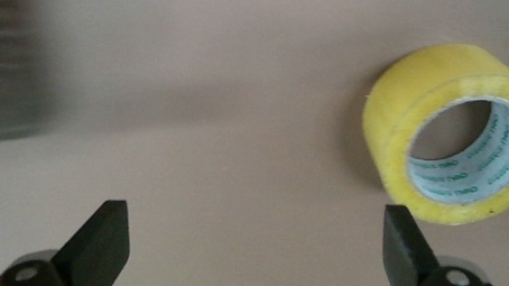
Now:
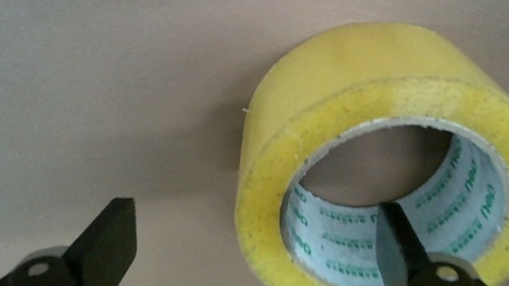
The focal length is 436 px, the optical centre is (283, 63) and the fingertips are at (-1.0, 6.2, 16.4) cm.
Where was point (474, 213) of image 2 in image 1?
[508, 156]
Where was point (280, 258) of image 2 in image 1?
[410, 191]
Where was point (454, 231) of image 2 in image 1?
[496, 168]
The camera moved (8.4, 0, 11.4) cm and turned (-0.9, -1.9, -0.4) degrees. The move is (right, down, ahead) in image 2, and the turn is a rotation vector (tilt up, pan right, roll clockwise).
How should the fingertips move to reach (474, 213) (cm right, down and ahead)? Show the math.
Same point in image 1: (508, 156)
Lens distortion: small
Without the rotation = (508, 156) rotated by (0.9, 1.9, 0.4) degrees = (525, 152)
Shift in y = 152 - 213 = -61 px
Pixels from centre = 152 - 63 = 89 px
Depth = (focal length * move down - pixels from centre * move ahead) / shift = (436 * 0 - 89 * 11.4) / (-61) = (0 - 1014.6) / (-61) = -1014.6 / (-61) = 16.6 cm
Right of the camera = (x - centre x) * depth / focal length = (474 - 283) * 16.6 / 436 = 7.3 cm
Down from the camera = (y - centre y) * depth / focal length = (213 - 63) * 16.6 / 436 = 5.7 cm
Offset = (right, down, depth) - fingertips = (7.3, 5.7, 16.6) - (-1.0, 6.2, 16.4) = (8.3, -0.5, 0.2) cm
Would closing now pinch that exact spot? no
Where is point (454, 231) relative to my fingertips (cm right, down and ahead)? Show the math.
Same point in image 1: (496, 168)
Lens distortion: small
Without the rotation = (496, 168) rotated by (0.9, 1.9, 0.4) degrees = (513, 164)
Shift in y = 164 - 231 = -67 px
Pixels from centre = 164 - 63 = 101 px
Depth = (focal length * move down - pixels from centre * move ahead) / shift = (436 * 0 - 101 * 11.4) / (-67) = (0 - 1151.4) / (-67) = -1151.4 / (-67) = 17.2 cm
Right of the camera = (x - centre x) * depth / focal length = (454 - 283) * 17.2 / 436 = 6.7 cm
Down from the camera = (y - centre y) * depth / focal length = (231 - 63) * 17.2 / 436 = 6.6 cm
Offset = (right, down, depth) - fingertips = (6.7, 6.6, 17.2) - (-1.0, 6.2, 16.4) = (7.7, 0.4, 0.8) cm
Would closing now pinch that exact spot? no
